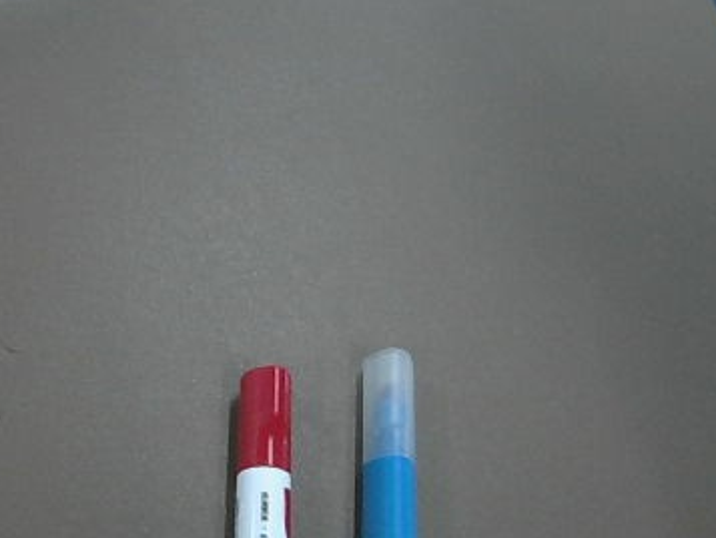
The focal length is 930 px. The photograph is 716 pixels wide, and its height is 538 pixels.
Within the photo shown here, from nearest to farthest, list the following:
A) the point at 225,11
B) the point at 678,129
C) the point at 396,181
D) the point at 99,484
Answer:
the point at 99,484 < the point at 396,181 < the point at 225,11 < the point at 678,129

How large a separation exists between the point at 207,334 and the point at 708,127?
24.4cm

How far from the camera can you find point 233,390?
0.273 metres

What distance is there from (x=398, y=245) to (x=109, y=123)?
10.7cm

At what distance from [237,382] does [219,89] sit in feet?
0.390

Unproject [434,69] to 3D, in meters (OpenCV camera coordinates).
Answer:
(0.030, -0.078, 0.380)

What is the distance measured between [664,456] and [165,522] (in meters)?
0.163

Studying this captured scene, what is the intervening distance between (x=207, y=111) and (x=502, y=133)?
11.5 centimetres

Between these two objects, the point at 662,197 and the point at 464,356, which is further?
the point at 662,197

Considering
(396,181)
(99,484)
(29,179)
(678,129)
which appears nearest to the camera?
(99,484)

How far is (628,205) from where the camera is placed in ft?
1.205

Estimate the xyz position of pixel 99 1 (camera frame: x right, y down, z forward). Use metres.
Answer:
(-0.096, -0.099, 0.348)

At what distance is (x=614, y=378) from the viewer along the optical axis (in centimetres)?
31.8

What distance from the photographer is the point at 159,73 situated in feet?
1.103

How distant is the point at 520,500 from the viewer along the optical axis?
0.280 m

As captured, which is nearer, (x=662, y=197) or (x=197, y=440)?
(x=197, y=440)

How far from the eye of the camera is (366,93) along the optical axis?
36.1cm

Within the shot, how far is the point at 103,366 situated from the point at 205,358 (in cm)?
3.0

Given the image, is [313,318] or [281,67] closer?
[313,318]

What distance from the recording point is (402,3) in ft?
1.305

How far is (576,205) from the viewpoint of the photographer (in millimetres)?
359

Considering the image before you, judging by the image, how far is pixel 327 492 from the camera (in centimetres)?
26.3

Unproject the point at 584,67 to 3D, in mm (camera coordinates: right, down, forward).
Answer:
(94, -84, 408)
